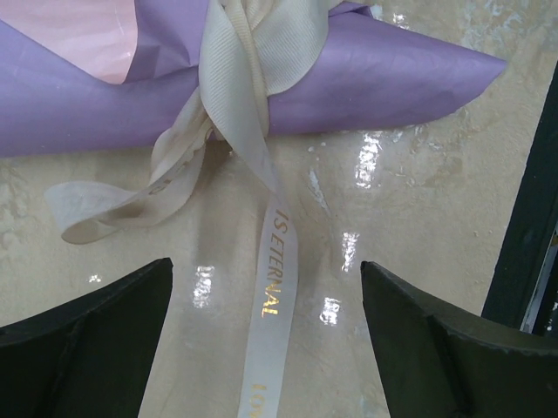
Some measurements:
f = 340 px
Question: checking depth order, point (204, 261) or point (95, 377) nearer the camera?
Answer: point (95, 377)

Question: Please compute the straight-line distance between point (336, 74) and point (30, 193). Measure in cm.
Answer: 18.5

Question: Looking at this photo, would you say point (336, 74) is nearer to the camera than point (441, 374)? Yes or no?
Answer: No.

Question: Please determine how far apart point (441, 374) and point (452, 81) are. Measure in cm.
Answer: 12.4

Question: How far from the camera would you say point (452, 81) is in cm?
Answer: 14.7

